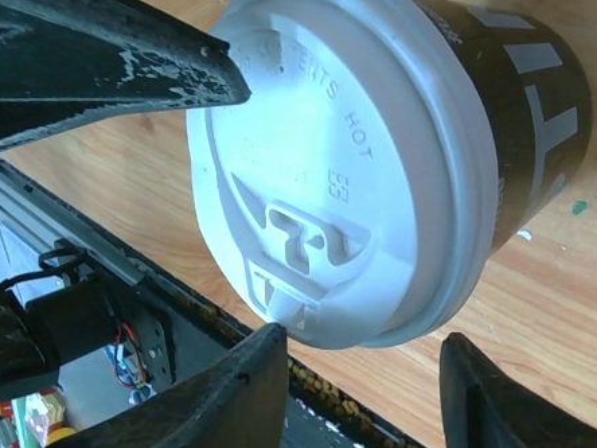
The Euclidean distance from the gripper fingertips to the white lid @ (x=346, y=166) is 51 millimeters.
